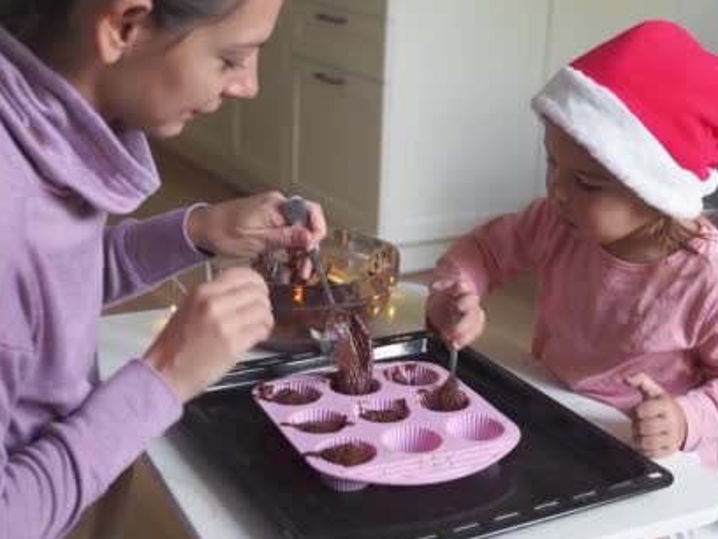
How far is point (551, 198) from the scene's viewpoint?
47.3 inches

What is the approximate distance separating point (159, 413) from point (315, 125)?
251 cm

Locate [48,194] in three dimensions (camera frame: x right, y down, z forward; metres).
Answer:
(-0.23, -0.06, 0.78)

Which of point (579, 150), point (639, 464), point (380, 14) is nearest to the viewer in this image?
point (639, 464)

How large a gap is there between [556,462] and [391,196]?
2087 mm

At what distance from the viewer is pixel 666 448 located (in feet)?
3.10

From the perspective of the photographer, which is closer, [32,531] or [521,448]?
[32,531]

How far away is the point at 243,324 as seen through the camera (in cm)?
81

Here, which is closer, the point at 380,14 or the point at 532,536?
the point at 532,536

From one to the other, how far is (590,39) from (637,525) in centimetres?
254

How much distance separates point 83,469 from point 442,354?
46 cm

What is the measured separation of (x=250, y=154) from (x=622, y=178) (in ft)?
8.95

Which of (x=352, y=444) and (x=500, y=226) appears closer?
(x=352, y=444)

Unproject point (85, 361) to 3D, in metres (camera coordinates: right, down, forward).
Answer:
(-0.23, 0.08, 0.88)

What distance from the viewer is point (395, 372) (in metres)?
1.04

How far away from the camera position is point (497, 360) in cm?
116

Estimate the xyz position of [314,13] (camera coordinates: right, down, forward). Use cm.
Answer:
(-13, -77, 311)

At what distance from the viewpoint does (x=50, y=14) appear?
2.61 ft

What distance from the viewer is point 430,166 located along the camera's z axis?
2996mm

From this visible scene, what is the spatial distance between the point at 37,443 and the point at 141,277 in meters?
0.36

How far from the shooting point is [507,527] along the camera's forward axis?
79 cm

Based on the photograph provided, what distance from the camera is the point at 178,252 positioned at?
111cm

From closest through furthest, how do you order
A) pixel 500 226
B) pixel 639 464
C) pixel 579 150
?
pixel 639 464 → pixel 579 150 → pixel 500 226
